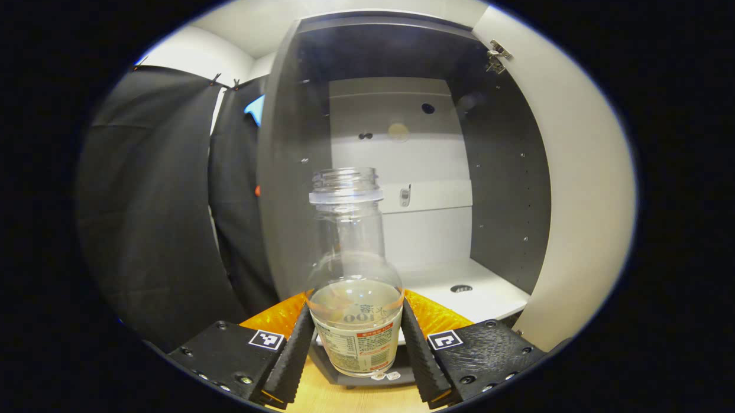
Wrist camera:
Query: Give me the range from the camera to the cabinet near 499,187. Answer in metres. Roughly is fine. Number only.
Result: 0.31
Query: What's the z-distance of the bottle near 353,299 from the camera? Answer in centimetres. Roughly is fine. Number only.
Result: 9
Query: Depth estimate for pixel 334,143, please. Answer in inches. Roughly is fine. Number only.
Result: 17
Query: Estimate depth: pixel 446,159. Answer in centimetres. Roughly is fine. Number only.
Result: 43
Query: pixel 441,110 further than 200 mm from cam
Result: Yes.
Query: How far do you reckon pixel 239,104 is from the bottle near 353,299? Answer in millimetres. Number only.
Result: 1003
